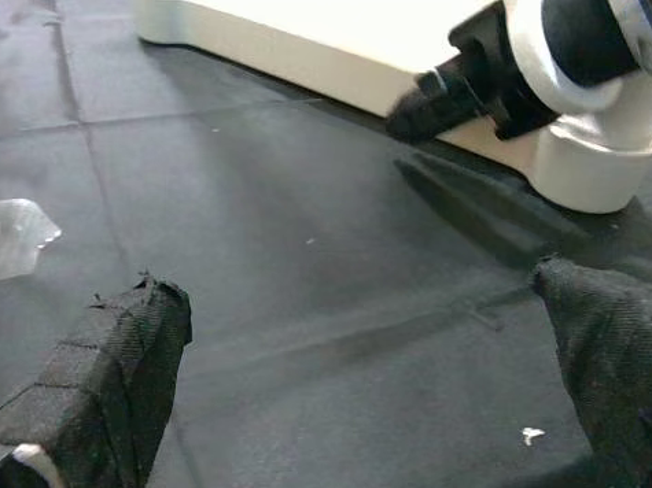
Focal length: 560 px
which one is more distant the spot at pixel (386, 65) or the spot at pixel (312, 189)
(1) the spot at pixel (312, 189)
(2) the spot at pixel (386, 65)
(2)
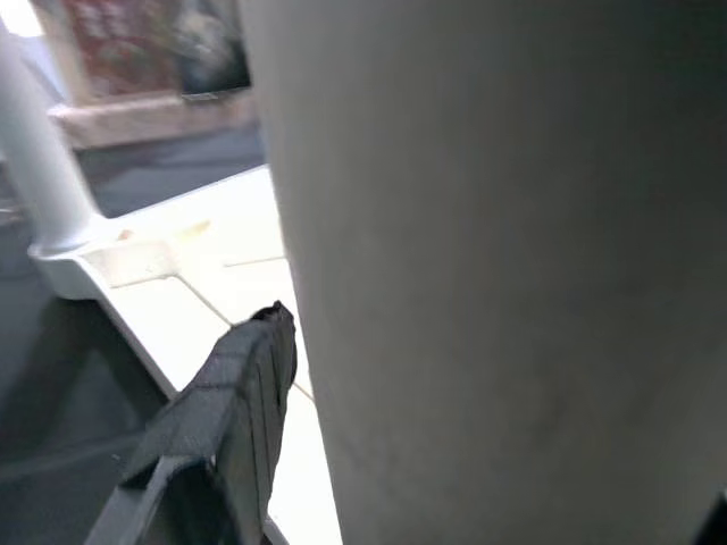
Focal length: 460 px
which one is more distant the spot at pixel (61, 494) or the spot at pixel (225, 397)
(1) the spot at pixel (61, 494)
(2) the spot at pixel (225, 397)
(1)
